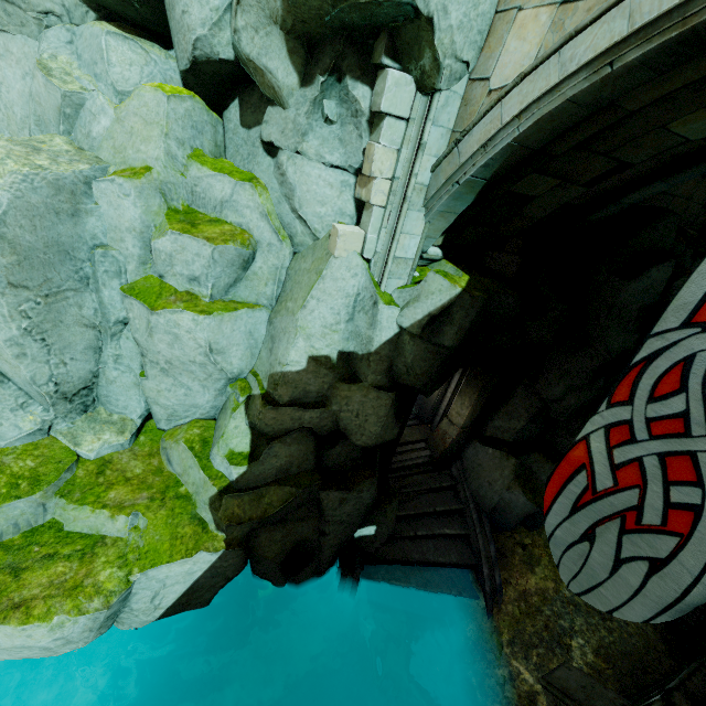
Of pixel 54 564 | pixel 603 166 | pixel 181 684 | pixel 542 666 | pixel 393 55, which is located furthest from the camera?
pixel 542 666

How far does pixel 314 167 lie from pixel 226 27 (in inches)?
102

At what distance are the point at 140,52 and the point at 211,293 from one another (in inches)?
182

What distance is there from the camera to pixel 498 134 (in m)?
4.46

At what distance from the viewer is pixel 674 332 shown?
2.94 meters

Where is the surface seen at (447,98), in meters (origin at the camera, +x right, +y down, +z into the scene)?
(1.33, -3.59, 4.98)

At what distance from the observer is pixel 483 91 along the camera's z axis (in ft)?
15.5

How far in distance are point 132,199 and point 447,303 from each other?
5.79 meters

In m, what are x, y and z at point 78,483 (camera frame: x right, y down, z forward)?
(-5.26, 2.51, 6.78)

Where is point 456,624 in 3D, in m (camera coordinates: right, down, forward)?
(2.65, 6.98, 9.06)

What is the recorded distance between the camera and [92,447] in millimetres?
7152

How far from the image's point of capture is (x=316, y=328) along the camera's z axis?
6500 millimetres

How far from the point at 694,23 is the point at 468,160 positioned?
93.2 inches

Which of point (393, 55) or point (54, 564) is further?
point (54, 564)

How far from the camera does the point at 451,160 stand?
514cm

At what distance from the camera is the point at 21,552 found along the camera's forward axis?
19.9 ft

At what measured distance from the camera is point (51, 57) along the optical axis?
6.61m

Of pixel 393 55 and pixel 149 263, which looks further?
pixel 149 263

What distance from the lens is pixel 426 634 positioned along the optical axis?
8.87m

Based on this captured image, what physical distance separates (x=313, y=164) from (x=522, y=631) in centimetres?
1164

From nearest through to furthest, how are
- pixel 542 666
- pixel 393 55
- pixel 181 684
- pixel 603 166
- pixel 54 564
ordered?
pixel 393 55 → pixel 603 166 → pixel 54 564 → pixel 181 684 → pixel 542 666

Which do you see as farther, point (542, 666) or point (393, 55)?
point (542, 666)

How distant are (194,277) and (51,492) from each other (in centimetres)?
475
